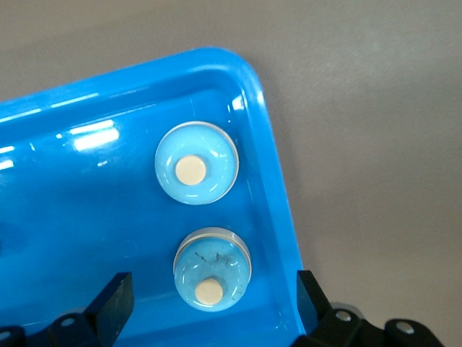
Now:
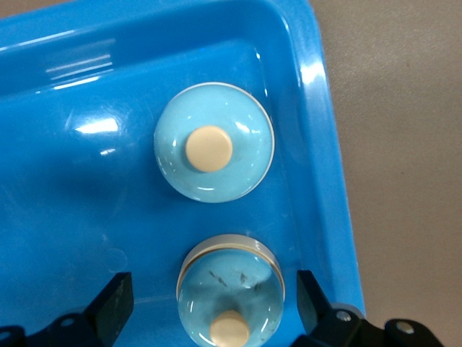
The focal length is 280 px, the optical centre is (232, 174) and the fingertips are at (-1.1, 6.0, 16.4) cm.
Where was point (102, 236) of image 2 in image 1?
[117, 231]
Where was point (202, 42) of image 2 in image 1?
[183, 92]
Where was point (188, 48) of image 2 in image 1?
[174, 97]
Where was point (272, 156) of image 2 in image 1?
[237, 170]
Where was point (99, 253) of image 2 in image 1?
[116, 244]
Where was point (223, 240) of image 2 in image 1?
[205, 231]
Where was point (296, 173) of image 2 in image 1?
[255, 181]
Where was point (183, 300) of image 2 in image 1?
[177, 274]
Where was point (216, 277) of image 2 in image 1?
[199, 256]
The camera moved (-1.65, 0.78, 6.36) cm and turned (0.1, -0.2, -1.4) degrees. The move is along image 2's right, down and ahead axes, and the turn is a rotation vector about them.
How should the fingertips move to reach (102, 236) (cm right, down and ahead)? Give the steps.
In image 1: (117, 231)
Lens distortion: small
With the camera's turn undone = (117, 231) rotated by (-0.1, 0.2, 1.4) degrees = (117, 229)
Disparity in x = 117 − 102 = 15 px
Pixels from centre = 117 − 232 = -115 px
Depth = (focal length × move right − pixels from centre × move ahead) / disparity = (280 × (-1.65) − (-115) × 6.36) / 15 = (-462 − (-731.4)) / 15 = 269.4 / 15 = 18.0 cm
Right of the camera = (x − centre x) × depth / focal length = (102 − 232) × 18.0 / 280 = -8.4 cm
Down from the camera = (y − centre y) × depth / focal length = (236 − 174) × 18.0 / 280 = 4.0 cm
From the fingertips = (right, down, depth) − fingertips = (-8.4, 4.0, 18.0) − (-1.1, 6.0, 16.4) = (-7.3, -2.0, 1.6) cm
Between the fingers? no
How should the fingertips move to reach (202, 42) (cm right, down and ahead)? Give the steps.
In image 1: (183, 92)
Lens distortion: small
With the camera's turn undone = (183, 92) rotated by (-0.1, 0.2, 1.4) degrees = (186, 91)
Disparity in y = 91 − 42 = 49 px
Pixels from centre = 91 − 174 = -83 px
Depth = (focal length × move down − pixels from centre × move ahead) / disparity = (280 × 0.78 − (-83) × 6.36) / 49 = (218.4 − (-527.88)) / 49 = 746.28 / 49 = 15.2 cm
Right of the camera = (x − centre x) × depth / focal length = (202 − 232) × 15.2 / 280 = -1.6 cm
Down from the camera = (y − centre y) × depth / focal length = (42 − 174) × 15.2 / 280 = -7.2 cm
From the fingertips = (right, down, depth) − fingertips = (-1.6, -7.2, 15.2) − (-1.1, 6.0, 16.4) = (-0.5, -13.2, -1.2) cm
Between the fingers? no
